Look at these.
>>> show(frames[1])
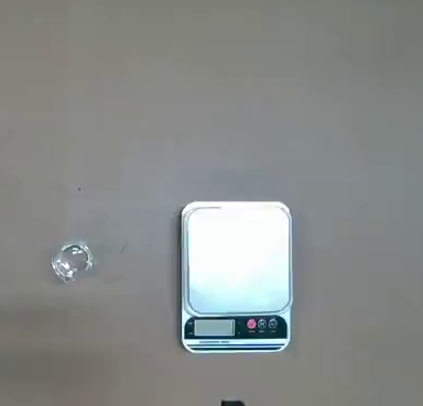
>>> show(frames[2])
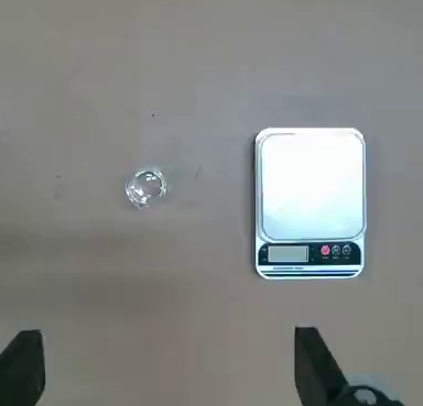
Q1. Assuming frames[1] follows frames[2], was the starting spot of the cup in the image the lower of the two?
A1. No.

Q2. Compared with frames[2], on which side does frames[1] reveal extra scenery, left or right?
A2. Right.

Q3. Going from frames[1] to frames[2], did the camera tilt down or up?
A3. Down.

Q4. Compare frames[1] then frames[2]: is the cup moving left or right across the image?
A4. Right.

